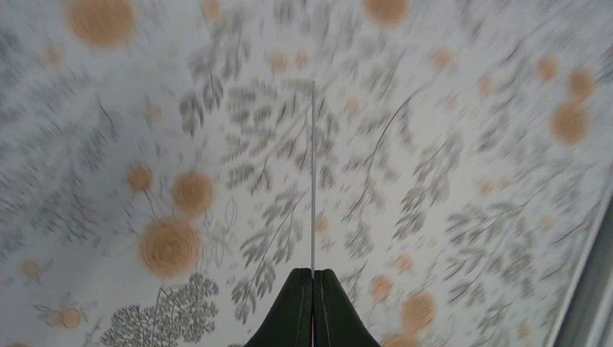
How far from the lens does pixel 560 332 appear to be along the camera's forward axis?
0.901ft

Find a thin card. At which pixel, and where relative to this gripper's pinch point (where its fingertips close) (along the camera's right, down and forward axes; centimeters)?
[313,181], offset (0.2, -2.8, 14.5)

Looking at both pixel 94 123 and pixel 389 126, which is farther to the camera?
pixel 389 126

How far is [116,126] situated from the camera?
22.1cm

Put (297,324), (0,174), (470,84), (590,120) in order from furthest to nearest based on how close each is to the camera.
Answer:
(590,120), (470,84), (0,174), (297,324)

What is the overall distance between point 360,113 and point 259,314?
0.172 metres

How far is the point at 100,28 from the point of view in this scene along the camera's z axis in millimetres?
222

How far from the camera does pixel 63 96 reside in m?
0.216

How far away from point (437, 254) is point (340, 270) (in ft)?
0.276

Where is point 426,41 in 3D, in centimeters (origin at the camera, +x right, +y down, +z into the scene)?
(10.2, -11.2, 26.6)

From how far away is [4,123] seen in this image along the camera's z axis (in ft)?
0.686

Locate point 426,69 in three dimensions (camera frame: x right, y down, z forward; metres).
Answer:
(0.101, -0.088, 0.265)

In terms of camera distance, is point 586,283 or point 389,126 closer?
point 389,126

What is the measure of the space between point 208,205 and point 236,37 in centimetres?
12.9

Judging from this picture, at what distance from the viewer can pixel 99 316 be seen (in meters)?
0.212

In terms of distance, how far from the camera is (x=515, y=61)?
28.1 cm

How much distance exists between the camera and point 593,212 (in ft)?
0.941

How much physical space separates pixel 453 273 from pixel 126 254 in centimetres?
25.4
